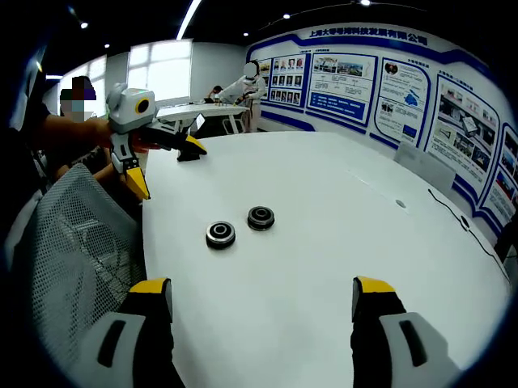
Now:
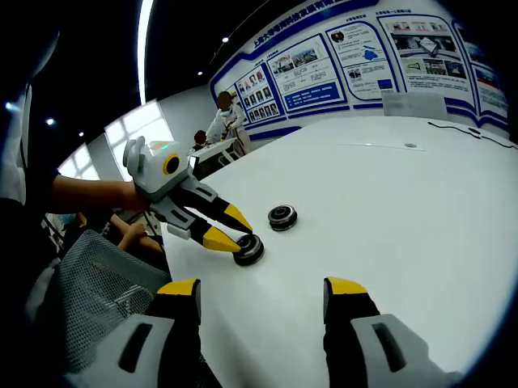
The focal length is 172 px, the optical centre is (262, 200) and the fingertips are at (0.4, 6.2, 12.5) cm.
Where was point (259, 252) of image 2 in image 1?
[229, 242]
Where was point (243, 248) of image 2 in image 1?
[217, 233]
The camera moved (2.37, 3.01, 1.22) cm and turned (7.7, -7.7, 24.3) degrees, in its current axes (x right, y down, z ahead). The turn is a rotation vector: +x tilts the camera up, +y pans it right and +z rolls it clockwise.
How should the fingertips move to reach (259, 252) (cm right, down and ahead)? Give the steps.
Same point in image 1: (229, 242)
Lens distortion: small
Without the rotation = (229, 242) rotated by (-7.7, 7.7, -24.3) degrees = (277, 272)
Shift in y = 272 - 252 = 20 px
Pixels from centre = 272 - 200 = 72 px
Depth = (focal length * move down - pixels from centre * move ahead) / shift = (172 * 3.01 - 72 * 1.22) / 20 = (517.72 - 87.84) / 20 = 429.88 / 20 = 21.5 cm
Right of the camera ≈ -0.4 cm
Down from the camera ≈ 6.8 cm
Offset = (right, down, depth) - fingertips = (-0.4, 6.8, 21.5) - (0.4, 6.2, 12.5) = (-0.8, 0.6, 9.0) cm
Between the fingers? no
